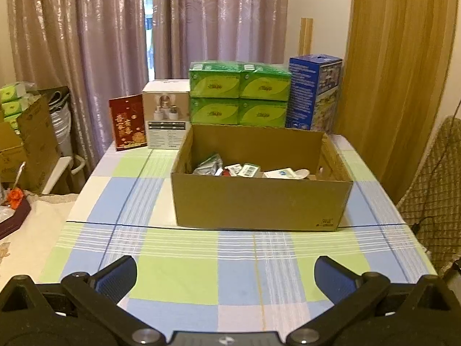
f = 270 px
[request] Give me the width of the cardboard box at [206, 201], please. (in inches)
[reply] Best guess: 13.1 inches.
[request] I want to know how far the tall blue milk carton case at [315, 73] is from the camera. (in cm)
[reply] Somewhere near 64.6 centimeters.
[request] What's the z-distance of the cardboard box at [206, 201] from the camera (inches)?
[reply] Looks like 20.0 inches.
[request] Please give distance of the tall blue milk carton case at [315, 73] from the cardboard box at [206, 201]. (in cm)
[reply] I get 45.2 centimeters.
